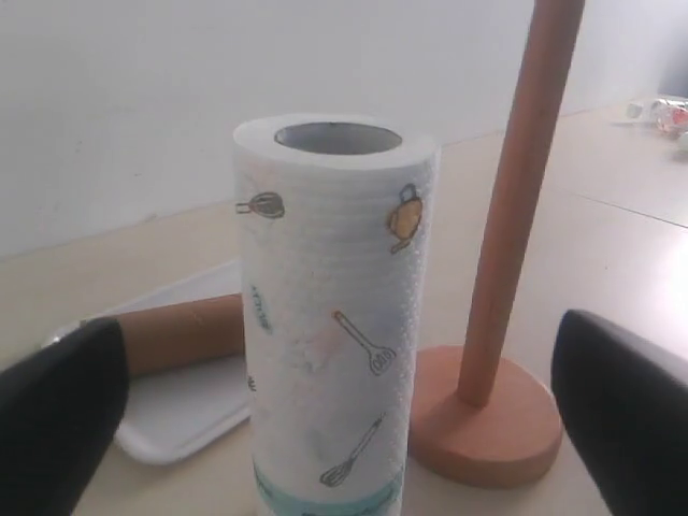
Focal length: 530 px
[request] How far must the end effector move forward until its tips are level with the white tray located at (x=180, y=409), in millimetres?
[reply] 222 millimetres.
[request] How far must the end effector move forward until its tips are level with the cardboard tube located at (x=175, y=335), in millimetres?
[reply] 257 millimetres.
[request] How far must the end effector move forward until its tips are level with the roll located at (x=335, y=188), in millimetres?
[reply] 70 millimetres.
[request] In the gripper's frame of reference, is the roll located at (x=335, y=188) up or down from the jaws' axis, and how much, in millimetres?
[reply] Up: 24 millimetres.
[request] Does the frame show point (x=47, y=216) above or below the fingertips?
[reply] Above.
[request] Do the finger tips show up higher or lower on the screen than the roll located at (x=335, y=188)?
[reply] Lower.
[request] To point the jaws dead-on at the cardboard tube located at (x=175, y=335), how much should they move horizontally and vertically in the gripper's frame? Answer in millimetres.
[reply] Left: 131 millimetres and down: 147 millimetres.
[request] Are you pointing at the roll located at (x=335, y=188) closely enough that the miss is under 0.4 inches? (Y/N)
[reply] N.
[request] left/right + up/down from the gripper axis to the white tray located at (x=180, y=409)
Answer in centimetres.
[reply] Left: 12.1 centimetres and down: 18.7 centimetres.
